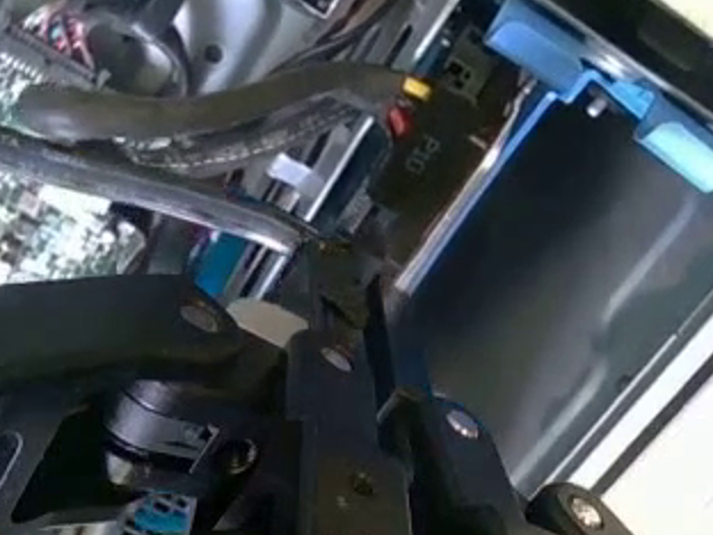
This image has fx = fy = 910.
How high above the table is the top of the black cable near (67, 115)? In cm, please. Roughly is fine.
It reaches 16 cm.
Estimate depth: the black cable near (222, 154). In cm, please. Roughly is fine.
About 16 cm from the camera.
